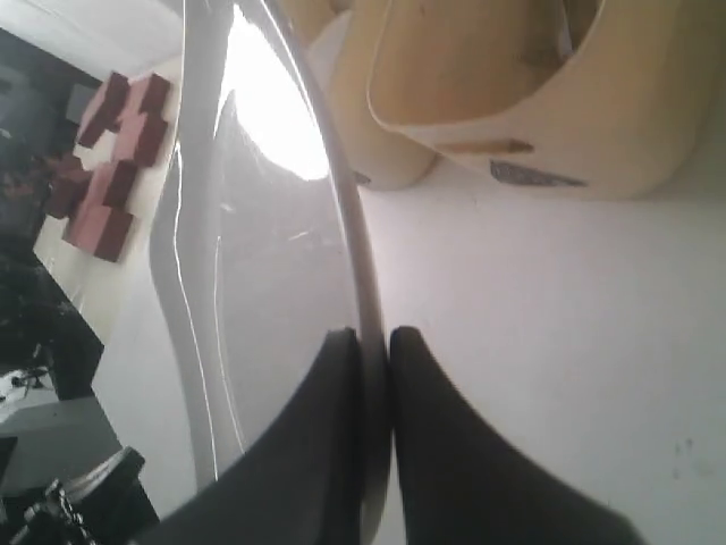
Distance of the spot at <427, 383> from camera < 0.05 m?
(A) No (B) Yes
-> A
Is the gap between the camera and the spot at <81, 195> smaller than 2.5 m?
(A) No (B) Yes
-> B
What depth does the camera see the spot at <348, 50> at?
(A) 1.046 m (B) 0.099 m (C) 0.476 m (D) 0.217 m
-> C
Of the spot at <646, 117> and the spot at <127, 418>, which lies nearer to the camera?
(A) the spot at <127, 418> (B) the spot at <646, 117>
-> B
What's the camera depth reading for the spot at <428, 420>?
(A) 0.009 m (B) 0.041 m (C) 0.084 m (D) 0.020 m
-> C
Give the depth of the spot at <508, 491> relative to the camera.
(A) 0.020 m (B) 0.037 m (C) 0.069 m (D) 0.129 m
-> C
